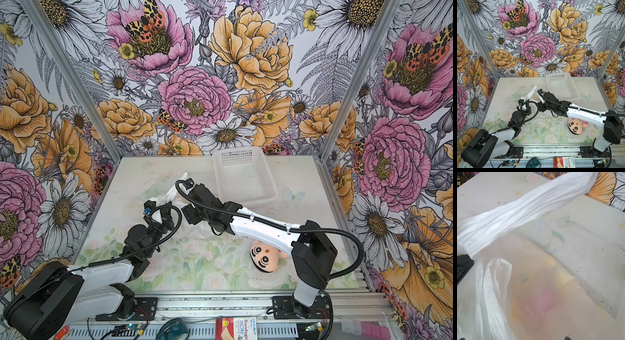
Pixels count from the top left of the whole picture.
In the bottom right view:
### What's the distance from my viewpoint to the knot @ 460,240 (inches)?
roughly 4.4 inches

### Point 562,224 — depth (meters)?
roughly 0.419 meters

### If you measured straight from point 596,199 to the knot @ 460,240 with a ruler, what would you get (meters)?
roughly 0.508 meters

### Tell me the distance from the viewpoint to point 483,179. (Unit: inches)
roughly 19.5 inches

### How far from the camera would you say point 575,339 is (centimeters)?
roughly 24.7 centimeters

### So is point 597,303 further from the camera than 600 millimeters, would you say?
no

